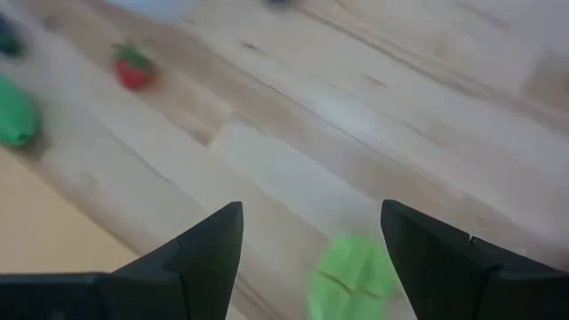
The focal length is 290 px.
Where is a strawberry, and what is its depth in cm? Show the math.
Position in the image: (133, 65)
Opposite edges: (134, 45), (134, 89)
Size in pixels = 89 − 45 = 44 px
True size ≈ 4.1 cm
Distance from the camera = focal length × true size ÷ size in pixels = 290 × 4.1 ÷ 44 = 27.0 cm
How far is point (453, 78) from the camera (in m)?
0.233
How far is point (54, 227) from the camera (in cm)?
25.8
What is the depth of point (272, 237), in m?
0.232
